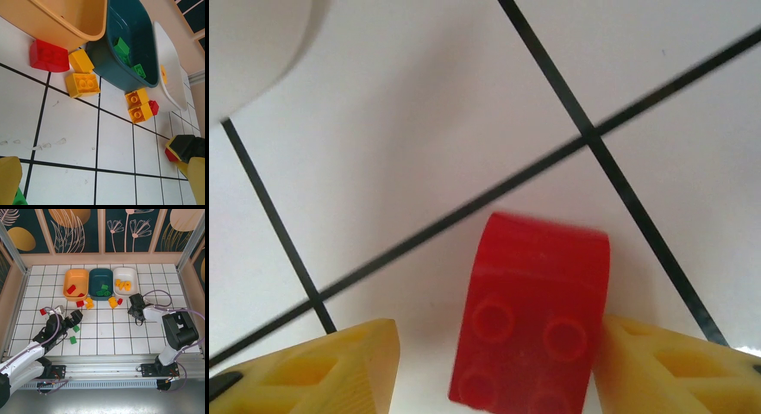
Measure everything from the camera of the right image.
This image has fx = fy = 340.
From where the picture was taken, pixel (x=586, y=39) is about 95 millimeters away.
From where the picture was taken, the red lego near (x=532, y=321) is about 76 millimeters away.
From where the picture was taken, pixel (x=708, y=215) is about 90 millimeters away.
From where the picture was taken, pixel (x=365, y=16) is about 107 millimeters away.
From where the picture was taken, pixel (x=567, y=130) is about 96 millimeters away.
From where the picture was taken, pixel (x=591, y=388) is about 94 millimeters away.
